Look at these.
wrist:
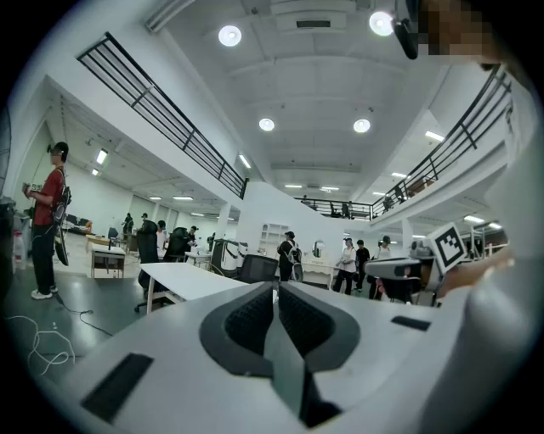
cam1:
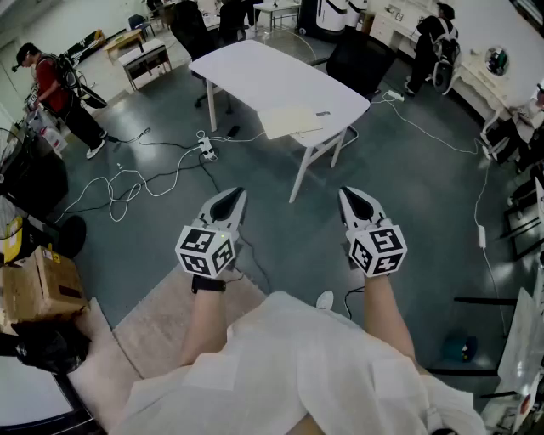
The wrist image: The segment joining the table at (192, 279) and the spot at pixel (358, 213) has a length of 22.2 feet.
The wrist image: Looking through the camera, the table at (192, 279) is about 3.1 feet away.
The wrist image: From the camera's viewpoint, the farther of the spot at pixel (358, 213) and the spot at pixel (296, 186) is the spot at pixel (296, 186).
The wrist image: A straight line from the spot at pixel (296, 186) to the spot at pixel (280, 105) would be 18.2 feet long.
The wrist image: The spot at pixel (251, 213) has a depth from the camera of 16.7 feet.
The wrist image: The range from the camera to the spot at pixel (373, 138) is 13.2 feet.
